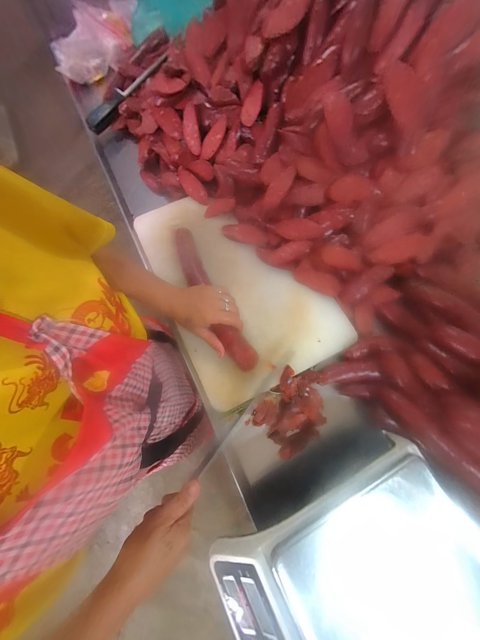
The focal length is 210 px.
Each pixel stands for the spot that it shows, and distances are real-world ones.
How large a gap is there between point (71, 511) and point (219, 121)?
60.2 cm

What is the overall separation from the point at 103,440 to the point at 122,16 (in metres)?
1.013

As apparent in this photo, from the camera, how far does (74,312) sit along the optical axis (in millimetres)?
184

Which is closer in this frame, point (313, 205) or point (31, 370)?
point (31, 370)

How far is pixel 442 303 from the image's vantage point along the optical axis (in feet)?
1.247

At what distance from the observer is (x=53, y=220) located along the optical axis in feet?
0.705

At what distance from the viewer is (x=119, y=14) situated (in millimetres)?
564

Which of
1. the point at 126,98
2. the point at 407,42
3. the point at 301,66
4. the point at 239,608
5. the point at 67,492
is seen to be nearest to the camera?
the point at 67,492

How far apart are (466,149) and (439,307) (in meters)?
0.266

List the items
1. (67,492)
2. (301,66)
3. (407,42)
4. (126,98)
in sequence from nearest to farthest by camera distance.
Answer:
(67,492) < (407,42) < (301,66) < (126,98)

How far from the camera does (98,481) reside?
6.54 inches

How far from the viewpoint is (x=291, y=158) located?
38.1 cm

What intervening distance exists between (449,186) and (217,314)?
1.456 feet

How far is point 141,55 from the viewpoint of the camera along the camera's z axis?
58.4cm

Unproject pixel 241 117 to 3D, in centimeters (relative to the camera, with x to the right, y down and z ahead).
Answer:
(0.2, -37.8, 39.2)

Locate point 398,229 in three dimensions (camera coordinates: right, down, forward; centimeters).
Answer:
(28.3, -16.1, 37.4)

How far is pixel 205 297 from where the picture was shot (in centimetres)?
33.6

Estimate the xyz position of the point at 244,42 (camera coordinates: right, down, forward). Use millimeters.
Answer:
(8, -495, 374)

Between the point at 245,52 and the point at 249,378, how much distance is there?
582mm

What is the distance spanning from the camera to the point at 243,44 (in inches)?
14.78

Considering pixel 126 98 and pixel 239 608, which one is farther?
pixel 126 98

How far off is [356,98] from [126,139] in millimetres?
523

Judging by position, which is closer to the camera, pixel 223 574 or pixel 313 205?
pixel 223 574
